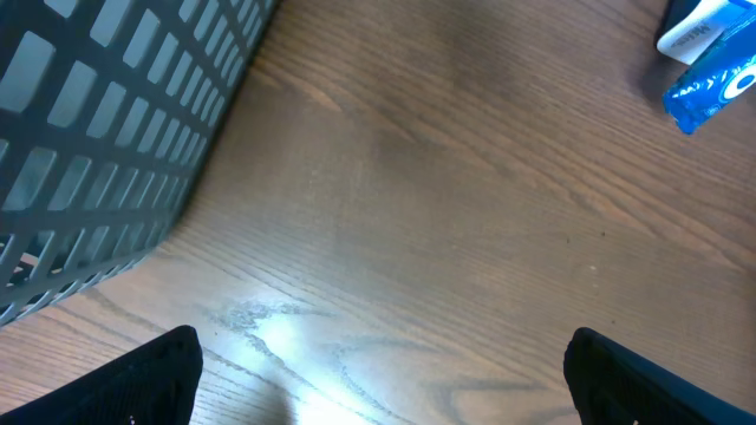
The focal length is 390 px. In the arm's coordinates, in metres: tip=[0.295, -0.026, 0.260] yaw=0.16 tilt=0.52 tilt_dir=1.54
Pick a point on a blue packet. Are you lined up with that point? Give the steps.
Blue packet: pixel (721, 76)
Going straight down, the gripper lands at: (348, 262)
Error right in the picture ≈ 0.295 m
Error up in the picture ≈ 0.156 m
Picture right, in the arm's axes = (cos(yaw), sin(yaw)) = (cos(0.16), sin(0.16)) = (0.987, 0.159)
Picture up, in the arm's axes = (-sin(yaw), cos(yaw)) = (-0.159, 0.987)
Move = error right × picture right + error up × picture up = 0.295 × (0.987, 0.159) + 0.156 × (-0.159, 0.987) = (0.266, 0.201) m
Target = tip + move = (0.295, -0.026) + (0.266, 0.201) = (0.561, 0.175) m
Length of the move = √(0.266² + 0.201²) = 0.333 m
Lined up (within 0.02 m)? 0.333 ≥ 0.02, so no
